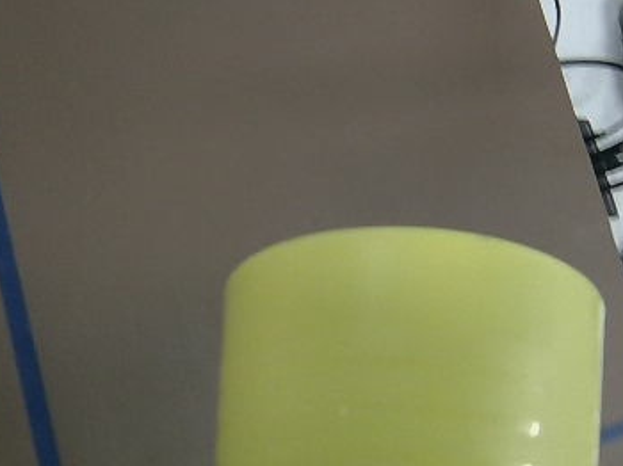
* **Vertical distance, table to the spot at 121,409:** 0 inches
